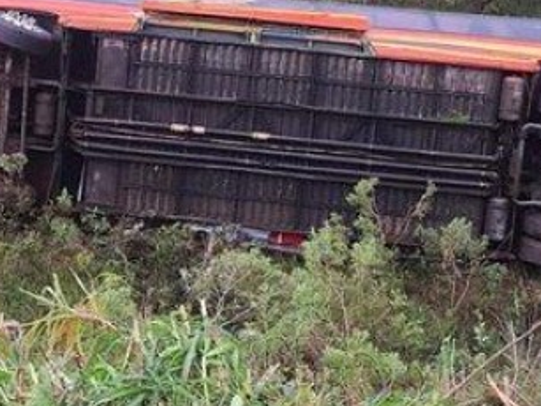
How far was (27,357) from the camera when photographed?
5313mm

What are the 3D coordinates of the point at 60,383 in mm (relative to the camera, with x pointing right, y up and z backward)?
(-777, -668, -4693)

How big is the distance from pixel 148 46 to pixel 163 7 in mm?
327

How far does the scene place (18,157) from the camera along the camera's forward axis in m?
8.44

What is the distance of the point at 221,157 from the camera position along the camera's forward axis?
8.86 meters

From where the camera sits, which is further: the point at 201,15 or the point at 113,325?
the point at 201,15

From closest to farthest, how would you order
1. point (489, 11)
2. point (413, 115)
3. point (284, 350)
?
point (284, 350) < point (413, 115) < point (489, 11)

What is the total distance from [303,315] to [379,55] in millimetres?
2768

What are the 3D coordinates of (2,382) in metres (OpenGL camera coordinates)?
(-1.04, -0.70, -4.93)

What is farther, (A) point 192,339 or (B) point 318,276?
(B) point 318,276

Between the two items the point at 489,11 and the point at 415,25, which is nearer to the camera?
the point at 415,25

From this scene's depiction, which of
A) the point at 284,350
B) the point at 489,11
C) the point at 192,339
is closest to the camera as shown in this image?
the point at 192,339

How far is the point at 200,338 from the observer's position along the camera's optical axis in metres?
5.07

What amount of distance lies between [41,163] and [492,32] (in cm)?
349

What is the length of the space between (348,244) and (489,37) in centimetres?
194

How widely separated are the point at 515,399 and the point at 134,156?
172 inches

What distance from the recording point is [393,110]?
8816 millimetres

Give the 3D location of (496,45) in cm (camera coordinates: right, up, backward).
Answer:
(162, 113, -911)

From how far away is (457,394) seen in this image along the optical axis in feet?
17.1

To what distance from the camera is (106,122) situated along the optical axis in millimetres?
8819

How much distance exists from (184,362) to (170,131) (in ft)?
13.3

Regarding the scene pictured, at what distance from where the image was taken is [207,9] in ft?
29.2

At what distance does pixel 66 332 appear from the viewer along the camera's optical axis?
5.64 metres
